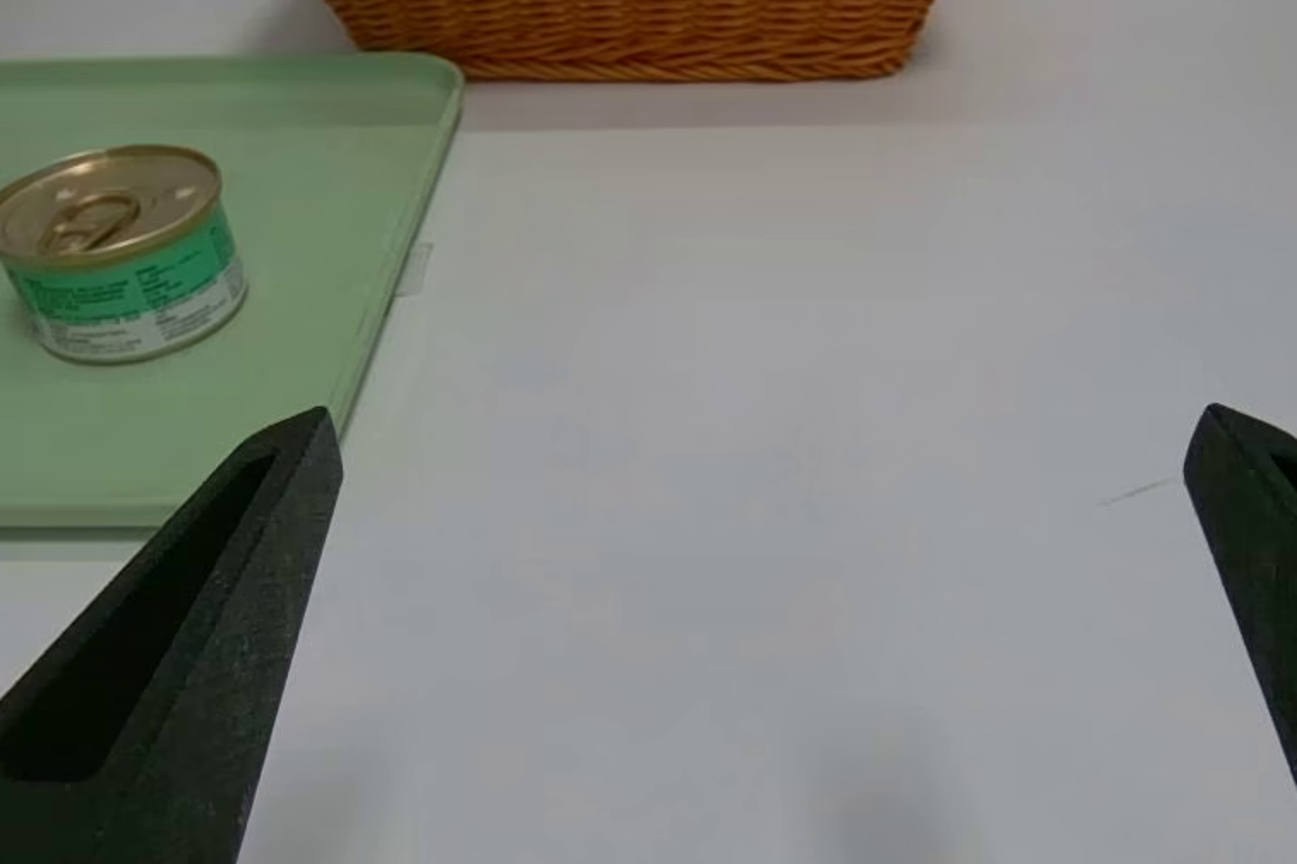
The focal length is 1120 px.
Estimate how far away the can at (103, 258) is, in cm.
28.8
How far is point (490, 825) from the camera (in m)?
0.205
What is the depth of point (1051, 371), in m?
0.304
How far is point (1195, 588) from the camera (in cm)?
24.4
